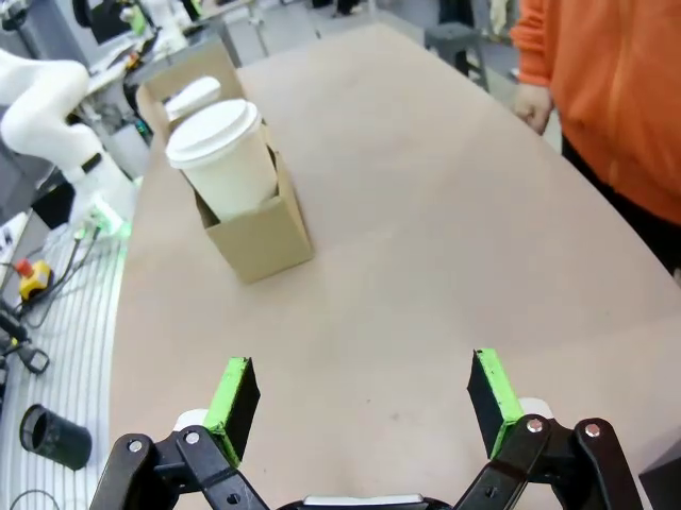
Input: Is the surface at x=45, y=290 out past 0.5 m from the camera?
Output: yes
